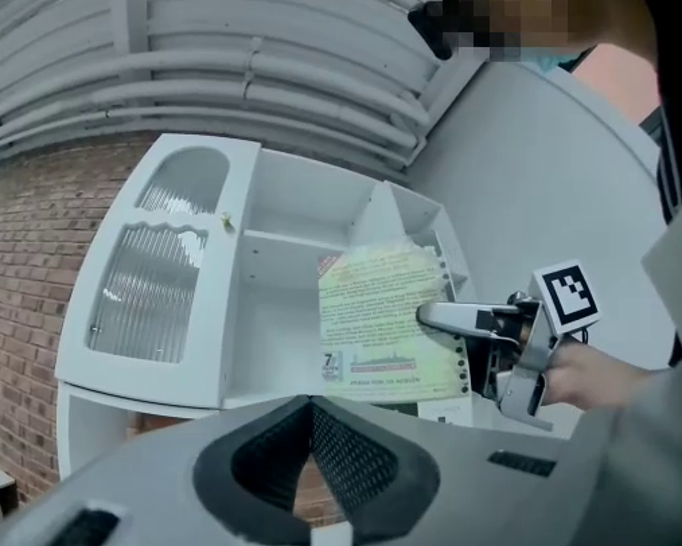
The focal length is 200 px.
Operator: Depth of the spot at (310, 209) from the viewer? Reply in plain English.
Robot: I'd estimate 73.9cm.
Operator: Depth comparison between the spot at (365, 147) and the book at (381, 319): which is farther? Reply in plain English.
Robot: The spot at (365, 147) is further away.
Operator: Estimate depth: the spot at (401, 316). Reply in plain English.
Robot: Depth: 23.9cm.
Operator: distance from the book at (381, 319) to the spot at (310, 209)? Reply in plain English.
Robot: About 59.7cm apart.
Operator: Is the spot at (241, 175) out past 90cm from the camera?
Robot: No.
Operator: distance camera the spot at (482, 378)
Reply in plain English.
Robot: It's roughly 18.5cm from the lens.
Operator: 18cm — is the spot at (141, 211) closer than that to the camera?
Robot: No.
